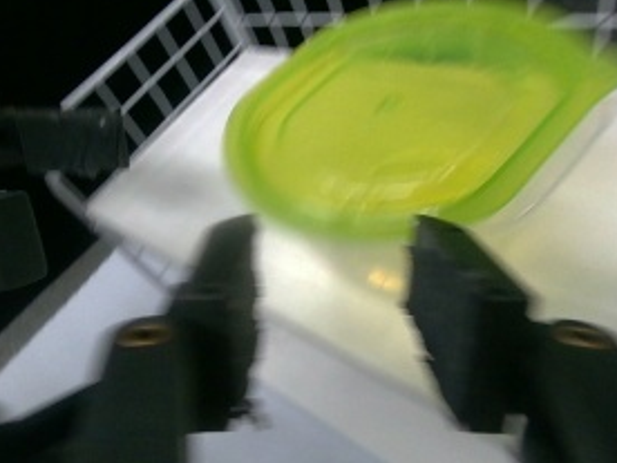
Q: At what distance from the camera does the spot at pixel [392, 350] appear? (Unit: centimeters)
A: From the viewpoint of this photo, the spot at pixel [392, 350] is 16.0 centimeters away.
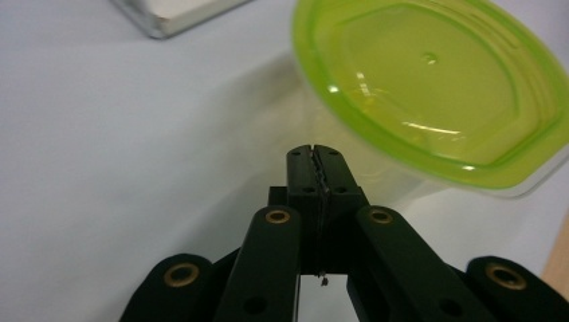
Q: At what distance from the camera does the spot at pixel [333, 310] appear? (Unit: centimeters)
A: From the viewpoint of this photo, the spot at pixel [333, 310] is 11.7 centimeters away.
